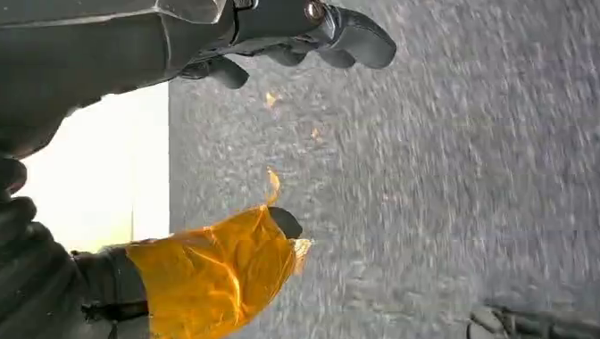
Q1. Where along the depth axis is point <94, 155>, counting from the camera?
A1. 1286 mm

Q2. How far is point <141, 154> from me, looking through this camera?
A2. 1378 mm

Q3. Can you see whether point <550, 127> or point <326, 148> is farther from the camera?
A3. Point <326, 148>

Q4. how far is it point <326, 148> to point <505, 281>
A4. 414 mm

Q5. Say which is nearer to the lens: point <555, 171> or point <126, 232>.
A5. Point <555, 171>

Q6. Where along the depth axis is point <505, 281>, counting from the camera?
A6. 556 mm

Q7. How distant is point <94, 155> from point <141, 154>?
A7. 155 mm

